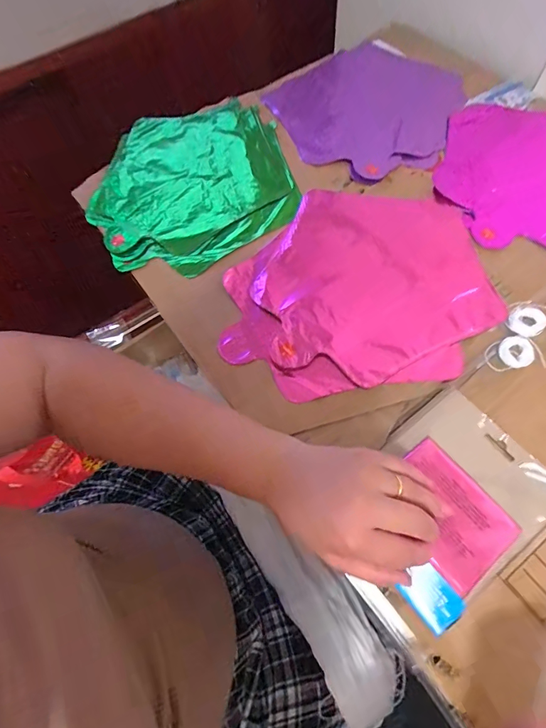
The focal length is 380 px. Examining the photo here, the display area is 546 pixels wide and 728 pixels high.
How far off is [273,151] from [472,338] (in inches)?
13.54

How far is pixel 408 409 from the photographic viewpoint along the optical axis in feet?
1.122

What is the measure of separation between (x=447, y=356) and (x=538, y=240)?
7.26 inches

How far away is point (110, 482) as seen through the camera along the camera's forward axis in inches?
19.82

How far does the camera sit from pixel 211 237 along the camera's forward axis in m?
0.437

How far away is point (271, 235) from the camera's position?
0.435 metres

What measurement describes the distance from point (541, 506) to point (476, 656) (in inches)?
4.66

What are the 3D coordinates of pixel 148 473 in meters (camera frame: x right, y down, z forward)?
(-0.169, 0.149, 0.520)

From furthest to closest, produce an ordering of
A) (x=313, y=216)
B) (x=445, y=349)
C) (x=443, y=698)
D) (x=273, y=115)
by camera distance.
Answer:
(x=273, y=115), (x=313, y=216), (x=445, y=349), (x=443, y=698)

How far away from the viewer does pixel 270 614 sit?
47.2 centimetres

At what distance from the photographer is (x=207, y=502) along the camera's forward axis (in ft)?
1.717

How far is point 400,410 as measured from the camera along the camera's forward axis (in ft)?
1.123

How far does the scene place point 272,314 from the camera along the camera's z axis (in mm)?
380

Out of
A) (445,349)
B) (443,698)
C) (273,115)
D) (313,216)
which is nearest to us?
(443,698)

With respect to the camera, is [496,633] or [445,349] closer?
[496,633]

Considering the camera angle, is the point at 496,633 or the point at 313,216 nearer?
the point at 496,633

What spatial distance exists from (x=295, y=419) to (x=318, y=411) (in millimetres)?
22

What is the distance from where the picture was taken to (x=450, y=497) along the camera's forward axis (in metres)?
0.294

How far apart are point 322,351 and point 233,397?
3.74 inches

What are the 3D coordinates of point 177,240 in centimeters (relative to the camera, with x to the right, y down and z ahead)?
(-11.0, -14.2, 43.9)

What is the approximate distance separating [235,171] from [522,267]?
13.70 inches

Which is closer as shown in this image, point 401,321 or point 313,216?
point 401,321

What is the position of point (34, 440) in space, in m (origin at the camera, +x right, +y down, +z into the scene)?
(-0.169, 0.054, 0.272)
